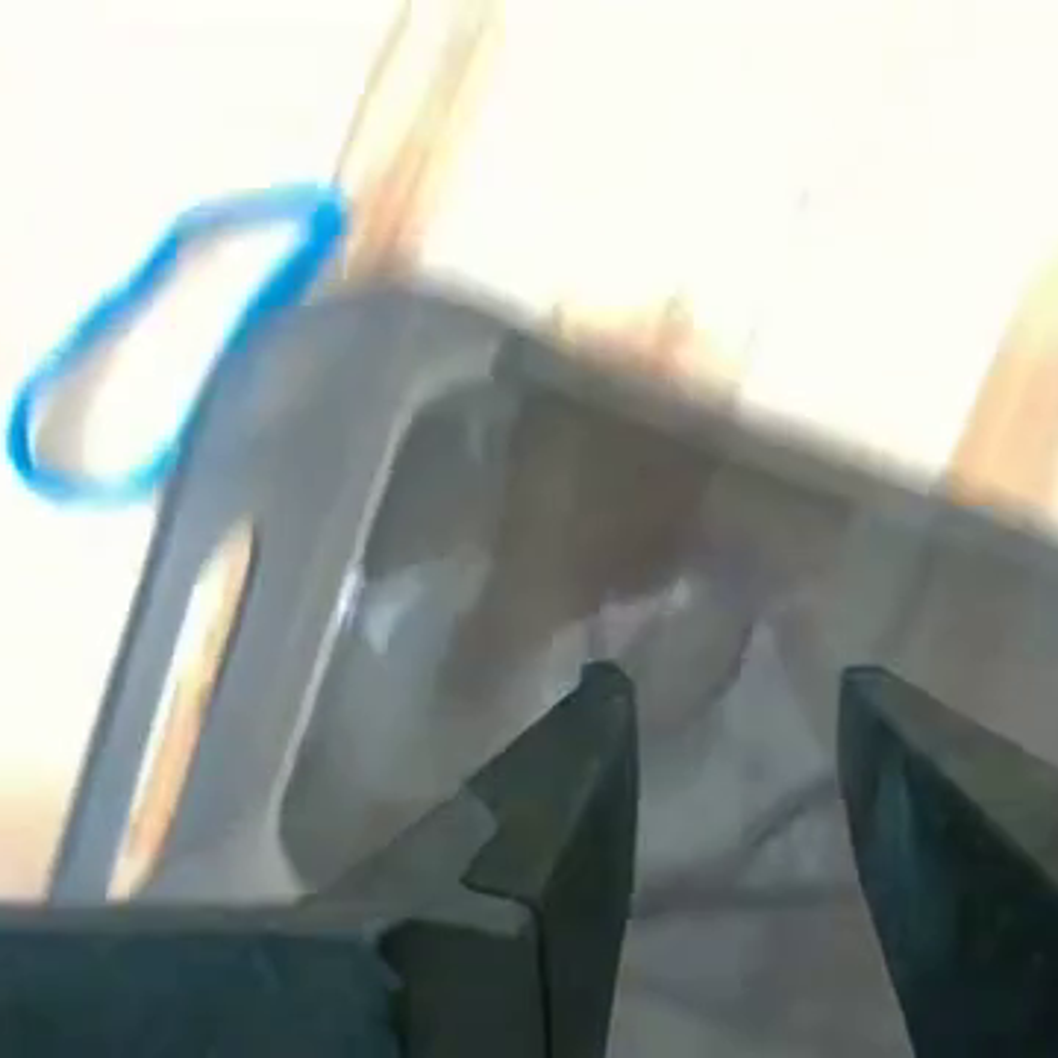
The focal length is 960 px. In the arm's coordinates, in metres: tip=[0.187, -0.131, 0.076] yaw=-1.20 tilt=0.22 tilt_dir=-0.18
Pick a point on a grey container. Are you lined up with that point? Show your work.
Grey container: pixel (592, 530)
Where the gripper would land: (657, 564)
Offset right in the picture ≈ -0.012 m
Offset up in the picture ≈ 0.007 m
Picture right, in the arm's axes = (cos(yaw), sin(yaw)) = (cos(-1.20), sin(-1.20)) = (0.362, -0.932)
Picture up, in the arm's axes = (-sin(yaw), cos(yaw)) = (0.932, 0.362)
Move = offset right * picture right + offset up * picture up = -0.012 * (0.362, -0.932) + 0.007 * (0.932, 0.362) = (0.002, 0.014) m
Target = tip + move = (0.187, -0.131) + (0.002, 0.014) = (0.189, -0.117) m
Length of the move = sqrt(0.002^2 + 0.014^2) = 0.014 m
Lined up (within 0.02 m)? 0.014 < 0.02, so yes
